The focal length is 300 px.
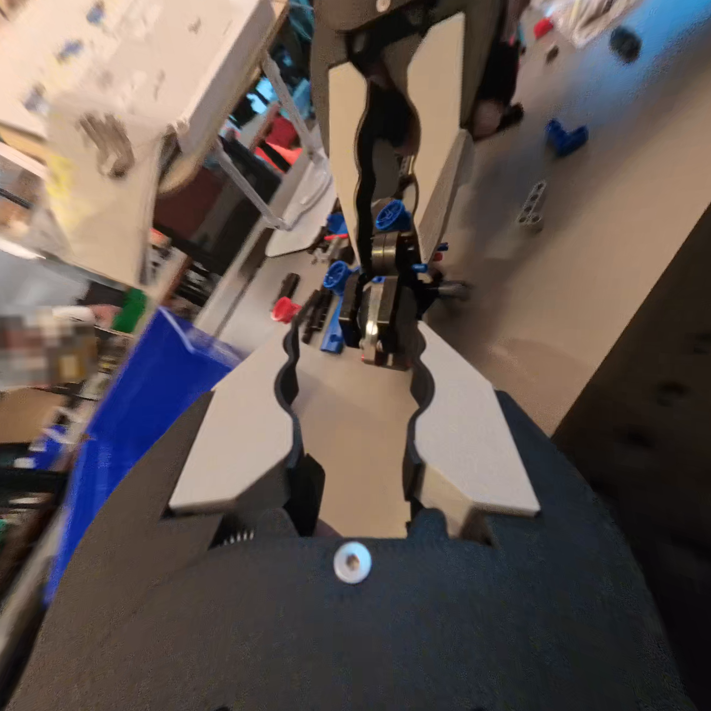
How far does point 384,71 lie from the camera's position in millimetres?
161

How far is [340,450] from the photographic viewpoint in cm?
22.4

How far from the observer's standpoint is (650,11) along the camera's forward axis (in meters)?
0.19

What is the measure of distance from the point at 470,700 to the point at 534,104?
32.9 cm

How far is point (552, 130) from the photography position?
19.8cm

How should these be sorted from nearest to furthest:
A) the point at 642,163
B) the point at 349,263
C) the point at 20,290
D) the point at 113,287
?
the point at 642,163
the point at 349,263
the point at 113,287
the point at 20,290

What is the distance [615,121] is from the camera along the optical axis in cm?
18.0

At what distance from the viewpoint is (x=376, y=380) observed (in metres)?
0.23

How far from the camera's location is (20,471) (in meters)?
0.69

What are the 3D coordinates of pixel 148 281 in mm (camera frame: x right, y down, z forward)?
(-242, -87, 350)

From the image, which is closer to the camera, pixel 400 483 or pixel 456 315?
pixel 400 483

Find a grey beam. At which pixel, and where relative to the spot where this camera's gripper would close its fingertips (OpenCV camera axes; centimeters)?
(533, 207), offset (11.2, -7.8, 3.7)

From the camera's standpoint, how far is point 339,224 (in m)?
0.36

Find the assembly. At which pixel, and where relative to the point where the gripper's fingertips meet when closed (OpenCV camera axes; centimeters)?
(379, 319), offset (1.2, -0.3, 0.4)

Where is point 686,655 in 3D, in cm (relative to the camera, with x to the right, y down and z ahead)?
(9.2, 8.3, 8.3)

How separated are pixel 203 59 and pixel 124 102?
9.8cm

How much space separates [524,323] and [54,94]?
491 millimetres

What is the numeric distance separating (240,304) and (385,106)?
0.41 metres

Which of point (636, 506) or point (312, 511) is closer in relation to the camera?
point (636, 506)
